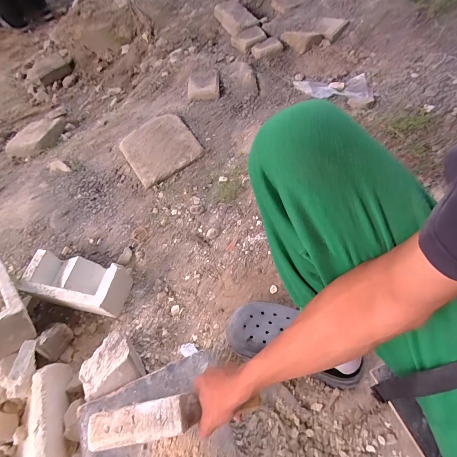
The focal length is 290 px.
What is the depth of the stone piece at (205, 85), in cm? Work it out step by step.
Edge pixels: (187, 85), (219, 85)
True size ≈ 10.6 cm
Apparent size = 219 - 187 = 32 px
Distance = focal length × true size / apparent size = 290 × 10.6 / 32 = 96.1 cm
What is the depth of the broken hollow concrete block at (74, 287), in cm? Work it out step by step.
Edge pixels: (25, 270), (129, 294)
True size ≈ 24.6 cm
Apparent size = √((129 - 25)² + (294 - 270)²) = 107 px
Distance = focal length × true size / apparent size = 290 × 24.6 / 107 = 66.7 cm
